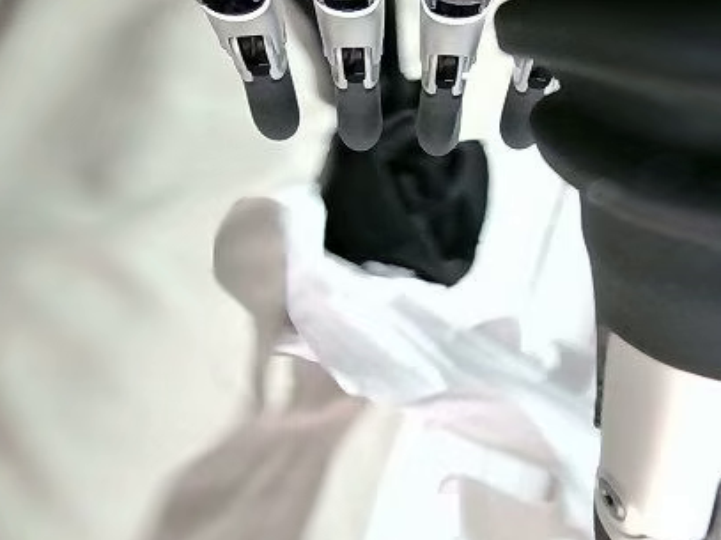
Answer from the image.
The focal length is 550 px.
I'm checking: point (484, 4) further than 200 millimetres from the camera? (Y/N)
N
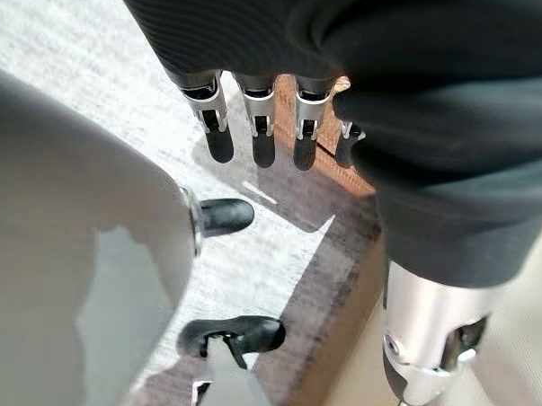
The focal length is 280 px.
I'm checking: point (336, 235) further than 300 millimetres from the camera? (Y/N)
Y
